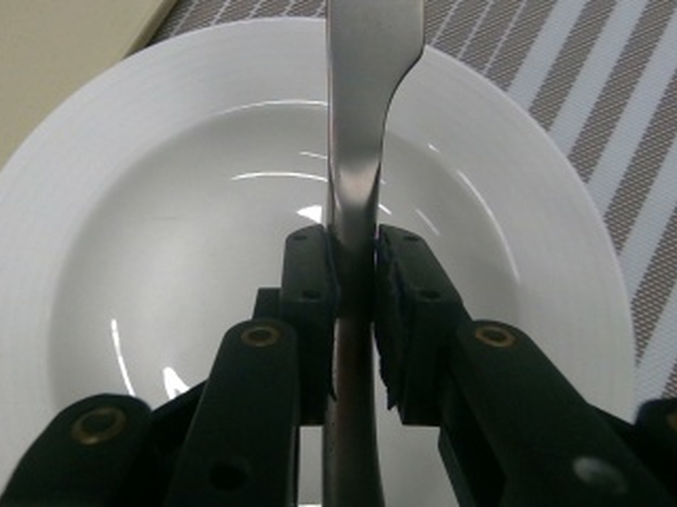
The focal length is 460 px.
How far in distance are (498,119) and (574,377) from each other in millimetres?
85

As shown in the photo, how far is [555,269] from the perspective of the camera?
14.9 cm

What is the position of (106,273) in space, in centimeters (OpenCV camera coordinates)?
(-8.4, 0.7, 16.1)

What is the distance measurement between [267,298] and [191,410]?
0.03m

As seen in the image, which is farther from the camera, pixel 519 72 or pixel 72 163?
pixel 519 72

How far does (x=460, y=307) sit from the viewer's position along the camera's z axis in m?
0.08

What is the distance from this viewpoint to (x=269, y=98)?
0.538ft

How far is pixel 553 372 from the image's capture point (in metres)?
0.06

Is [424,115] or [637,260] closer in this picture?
[424,115]

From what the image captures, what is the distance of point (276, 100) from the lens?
0.16 m

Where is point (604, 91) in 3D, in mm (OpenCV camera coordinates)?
(109, -67, 195)

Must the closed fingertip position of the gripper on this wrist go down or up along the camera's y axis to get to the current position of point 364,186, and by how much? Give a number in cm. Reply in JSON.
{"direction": "up", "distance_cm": 2.1}

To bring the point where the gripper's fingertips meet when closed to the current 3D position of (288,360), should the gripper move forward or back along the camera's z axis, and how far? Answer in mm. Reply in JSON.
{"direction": "back", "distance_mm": 47}

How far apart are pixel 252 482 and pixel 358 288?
2.34 inches

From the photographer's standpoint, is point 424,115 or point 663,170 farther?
point 663,170

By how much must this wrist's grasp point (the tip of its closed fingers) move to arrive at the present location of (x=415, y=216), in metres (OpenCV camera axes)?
(0.025, -0.020, 0.056)

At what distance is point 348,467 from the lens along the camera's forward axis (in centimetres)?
8.6

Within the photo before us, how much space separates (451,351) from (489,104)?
0.11m

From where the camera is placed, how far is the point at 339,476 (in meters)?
0.09

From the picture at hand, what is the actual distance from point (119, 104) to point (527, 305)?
15.3 cm

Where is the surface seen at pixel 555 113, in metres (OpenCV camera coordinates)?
(0.089, -0.058, 0.193)

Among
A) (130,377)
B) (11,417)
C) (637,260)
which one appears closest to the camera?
(11,417)

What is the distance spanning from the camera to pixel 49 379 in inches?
5.72

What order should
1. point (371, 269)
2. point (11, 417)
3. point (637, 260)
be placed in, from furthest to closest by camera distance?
point (637, 260) > point (11, 417) > point (371, 269)

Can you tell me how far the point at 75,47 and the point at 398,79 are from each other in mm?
168

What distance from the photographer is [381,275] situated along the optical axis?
3.83 inches

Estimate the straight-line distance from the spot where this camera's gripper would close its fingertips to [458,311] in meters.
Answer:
0.04
